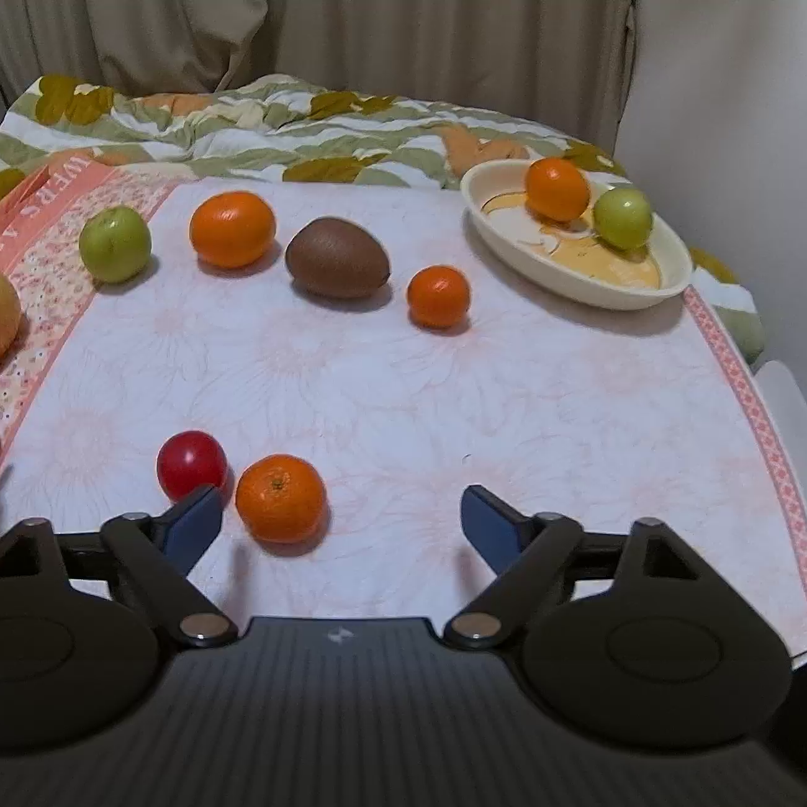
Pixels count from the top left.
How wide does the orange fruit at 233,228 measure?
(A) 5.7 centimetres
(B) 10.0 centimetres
A
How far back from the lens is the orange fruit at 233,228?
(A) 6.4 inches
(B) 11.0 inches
B
